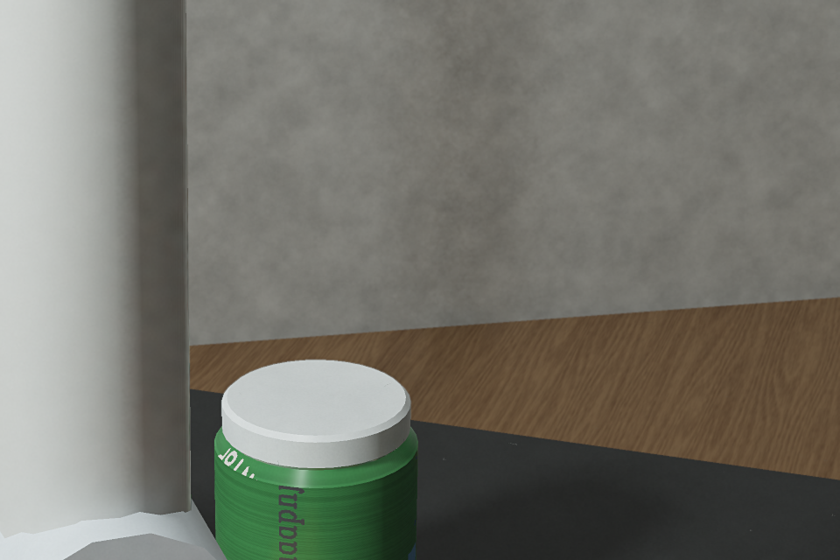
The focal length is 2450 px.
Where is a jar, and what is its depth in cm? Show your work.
Location: (316, 465)
Endpoints: (214, 459), (417, 459)
Size in pixels = 417 - 214 = 203 px
Actual size ≈ 8.0 cm
Depth = focal length * actual size / size in pixels = 2450 * 8.0 / 203 = 96.6 cm
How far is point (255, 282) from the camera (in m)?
3.538
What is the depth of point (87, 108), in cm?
65.9
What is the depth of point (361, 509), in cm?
95.4
